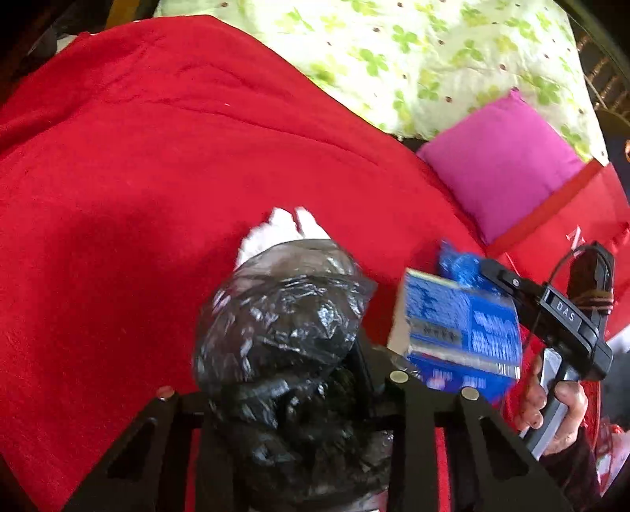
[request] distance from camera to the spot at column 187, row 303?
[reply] Looks like 4.2in.
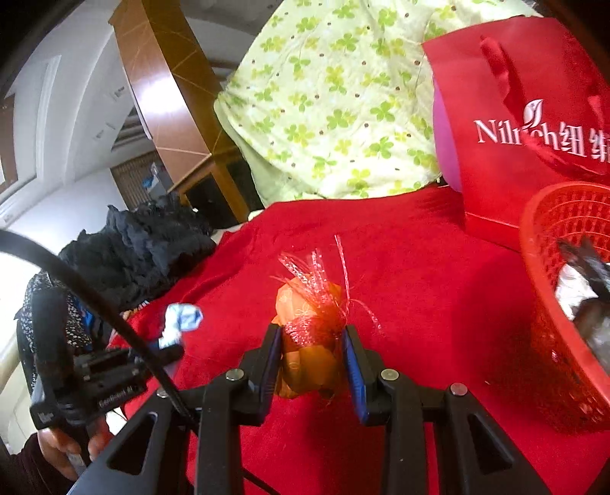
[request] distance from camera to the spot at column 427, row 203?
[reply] Looks like 21.2in.
